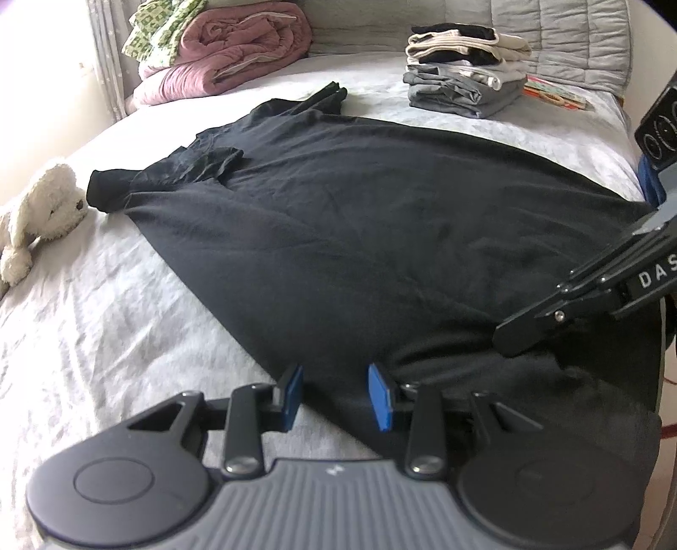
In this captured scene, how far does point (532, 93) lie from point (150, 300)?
742mm

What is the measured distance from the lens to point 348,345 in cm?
16.7

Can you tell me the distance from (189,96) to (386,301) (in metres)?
1.051

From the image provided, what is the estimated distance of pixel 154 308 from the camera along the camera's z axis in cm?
21.7

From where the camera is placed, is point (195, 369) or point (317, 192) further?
point (317, 192)

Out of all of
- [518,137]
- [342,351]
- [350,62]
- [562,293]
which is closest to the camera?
[562,293]

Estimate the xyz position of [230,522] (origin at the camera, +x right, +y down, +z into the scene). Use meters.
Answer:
(-0.019, 0.041, 0.045)

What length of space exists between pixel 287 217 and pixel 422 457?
0.737 ft

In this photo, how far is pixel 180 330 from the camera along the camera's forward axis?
0.198 meters

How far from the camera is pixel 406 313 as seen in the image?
6.85 inches

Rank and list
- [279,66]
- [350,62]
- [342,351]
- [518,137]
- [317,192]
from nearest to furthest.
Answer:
[342,351]
[317,192]
[518,137]
[350,62]
[279,66]

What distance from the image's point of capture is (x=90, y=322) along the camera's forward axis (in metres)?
0.217

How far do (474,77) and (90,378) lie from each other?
1.940ft

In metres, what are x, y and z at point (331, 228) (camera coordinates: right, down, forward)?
(-0.002, -0.053, 0.237)

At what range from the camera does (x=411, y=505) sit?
1.94 inches

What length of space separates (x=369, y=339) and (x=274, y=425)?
8.3 cm

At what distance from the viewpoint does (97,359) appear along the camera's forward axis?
18.9 cm

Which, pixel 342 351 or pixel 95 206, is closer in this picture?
pixel 342 351

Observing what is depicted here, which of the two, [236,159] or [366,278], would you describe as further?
[236,159]

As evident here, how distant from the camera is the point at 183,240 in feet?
0.854

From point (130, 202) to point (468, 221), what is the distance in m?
0.380

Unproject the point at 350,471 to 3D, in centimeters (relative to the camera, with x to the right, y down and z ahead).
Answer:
(0.3, 3.5, 5.7)

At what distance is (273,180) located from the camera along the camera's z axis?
304mm
